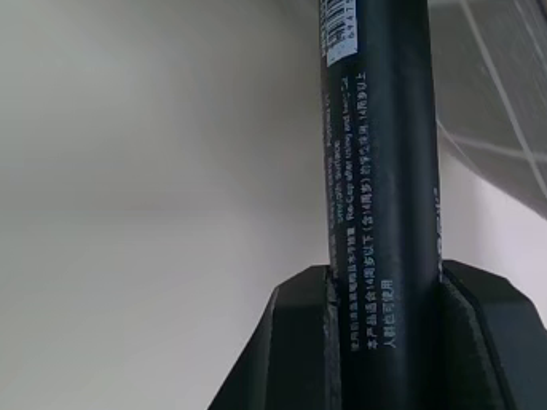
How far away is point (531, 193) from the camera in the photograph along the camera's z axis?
0.155 m

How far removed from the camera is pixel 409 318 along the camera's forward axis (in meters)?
0.084

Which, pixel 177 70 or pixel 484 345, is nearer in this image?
pixel 484 345

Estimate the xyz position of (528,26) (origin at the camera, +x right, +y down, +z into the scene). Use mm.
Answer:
(43, -30, 104)

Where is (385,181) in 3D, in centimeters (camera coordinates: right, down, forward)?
(1.6, -0.3, 8.9)

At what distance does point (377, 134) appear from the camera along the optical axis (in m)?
0.091

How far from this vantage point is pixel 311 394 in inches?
2.55

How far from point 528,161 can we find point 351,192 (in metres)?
0.067

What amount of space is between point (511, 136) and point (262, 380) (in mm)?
93

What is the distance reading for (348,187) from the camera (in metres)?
0.092

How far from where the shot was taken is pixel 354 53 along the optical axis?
0.094m

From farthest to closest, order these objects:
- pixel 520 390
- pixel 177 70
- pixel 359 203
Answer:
pixel 177 70 > pixel 359 203 > pixel 520 390

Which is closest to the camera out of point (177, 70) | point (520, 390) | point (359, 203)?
point (520, 390)

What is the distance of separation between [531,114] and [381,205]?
0.162 feet

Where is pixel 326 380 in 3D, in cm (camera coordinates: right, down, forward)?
(0.6, 1.9, 6.6)

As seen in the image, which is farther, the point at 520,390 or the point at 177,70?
the point at 177,70

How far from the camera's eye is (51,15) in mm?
157

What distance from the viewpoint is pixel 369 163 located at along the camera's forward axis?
0.297 feet

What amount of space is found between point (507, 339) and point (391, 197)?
0.090 ft

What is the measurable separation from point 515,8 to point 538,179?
0.168 feet

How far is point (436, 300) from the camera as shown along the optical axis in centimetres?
8.7
